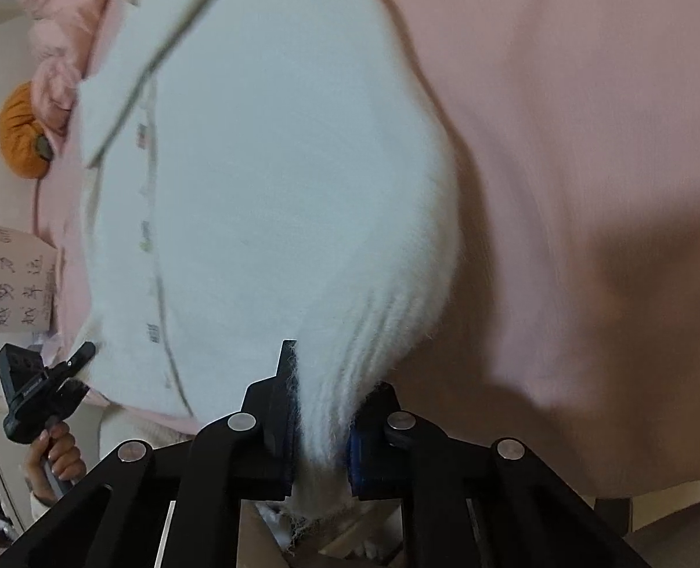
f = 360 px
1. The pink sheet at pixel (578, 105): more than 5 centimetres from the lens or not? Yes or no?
Yes
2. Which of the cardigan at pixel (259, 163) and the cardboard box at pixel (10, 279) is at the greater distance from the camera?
The farther one is the cardboard box.
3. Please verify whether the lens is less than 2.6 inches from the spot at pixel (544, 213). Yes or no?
No
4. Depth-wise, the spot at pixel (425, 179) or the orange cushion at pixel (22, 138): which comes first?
Closer: the spot at pixel (425, 179)
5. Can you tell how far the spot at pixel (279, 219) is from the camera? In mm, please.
The camera is 159 millimetres from the spot at pixel (279, 219).
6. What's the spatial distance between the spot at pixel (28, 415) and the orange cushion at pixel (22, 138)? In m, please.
It's about 0.918 metres.
